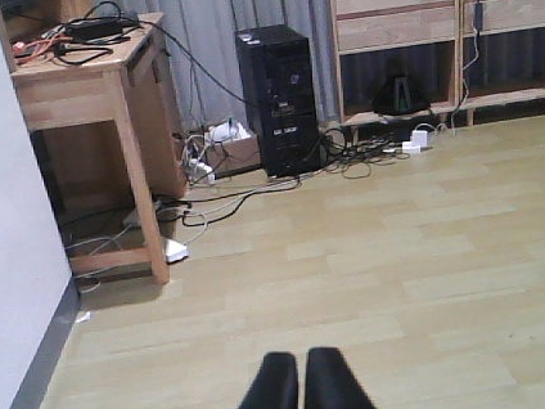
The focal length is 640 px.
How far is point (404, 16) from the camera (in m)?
2.94
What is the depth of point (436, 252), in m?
2.08
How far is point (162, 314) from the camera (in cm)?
193.1
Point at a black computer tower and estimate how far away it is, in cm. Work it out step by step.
Pixel: (271, 53)
Edges: (270, 27), (289, 175)
Size in the image = √((289 − 270)² + (175 − 27)²) = 149 px
Real size ≈ 66.9 cm
Depth = focal length × real size / size in the image = 640 × 66.9 / 149 = 287.4 cm
